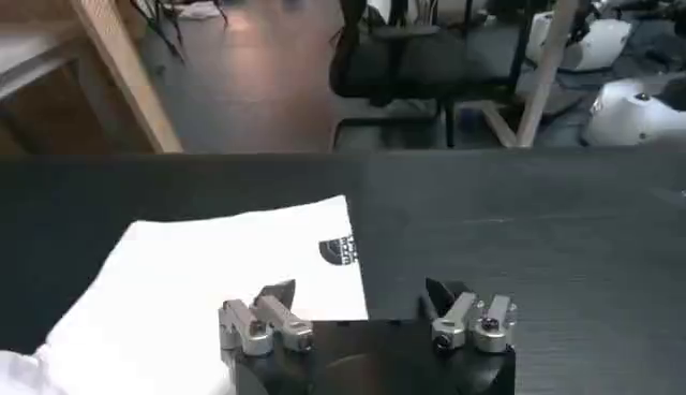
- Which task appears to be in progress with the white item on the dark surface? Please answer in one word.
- Folding
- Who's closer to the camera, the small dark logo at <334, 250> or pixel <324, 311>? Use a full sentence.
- Between the small dark logo at <334, 250> and pixel <324, 311>, the one closer to the camera is pixel <324, 311>.
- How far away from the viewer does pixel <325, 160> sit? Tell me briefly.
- The camera is separated from pixel <325, 160> by 13.7 inches.
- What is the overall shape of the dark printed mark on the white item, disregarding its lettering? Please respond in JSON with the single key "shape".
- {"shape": "semicircle"}
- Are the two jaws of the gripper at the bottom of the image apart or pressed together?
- Apart
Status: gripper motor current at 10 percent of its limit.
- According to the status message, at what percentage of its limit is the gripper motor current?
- The gripper motor current is at 10 percent of its limit.
